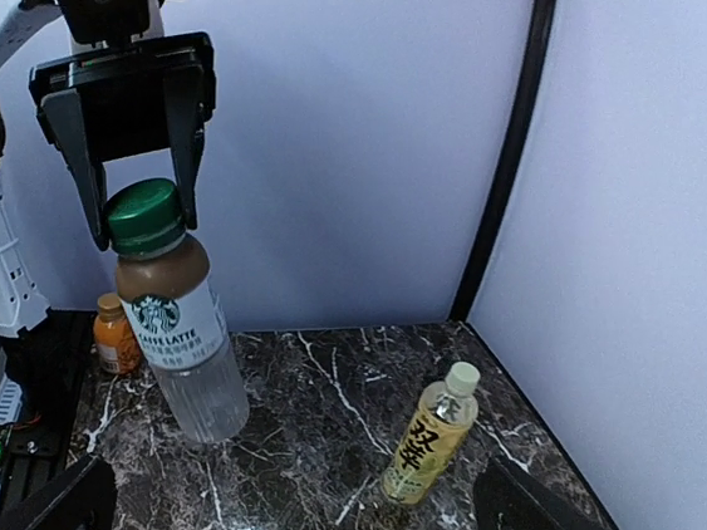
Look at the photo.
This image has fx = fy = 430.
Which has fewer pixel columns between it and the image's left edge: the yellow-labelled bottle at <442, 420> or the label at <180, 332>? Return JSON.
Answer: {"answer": "the label"}
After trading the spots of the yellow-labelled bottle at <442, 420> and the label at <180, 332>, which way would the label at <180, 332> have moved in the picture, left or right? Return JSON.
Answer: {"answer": "right"}
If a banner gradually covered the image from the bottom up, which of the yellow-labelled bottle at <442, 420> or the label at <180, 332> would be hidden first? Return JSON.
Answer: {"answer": "the yellow-labelled bottle"}
